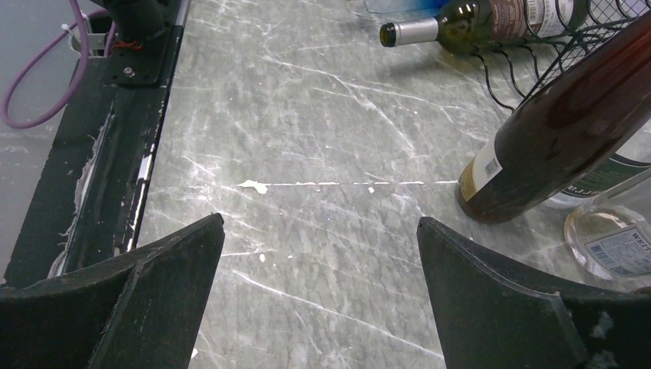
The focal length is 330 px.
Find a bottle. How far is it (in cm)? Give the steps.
Location: (570, 126)
Endpoints: (540, 89), (596, 164)
Span in pixels = √((596 − 540)² + (164 − 89)²) = 94 px
True span ≈ 7.1 cm
Distance from the camera = focal length × true span ÷ span in pixels = 330 × 7.1 ÷ 94 = 24.9 cm
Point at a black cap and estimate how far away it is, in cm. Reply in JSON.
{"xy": [387, 30], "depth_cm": 40.8}
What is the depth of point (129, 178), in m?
0.38
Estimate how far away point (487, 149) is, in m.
0.32
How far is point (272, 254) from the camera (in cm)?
35.1
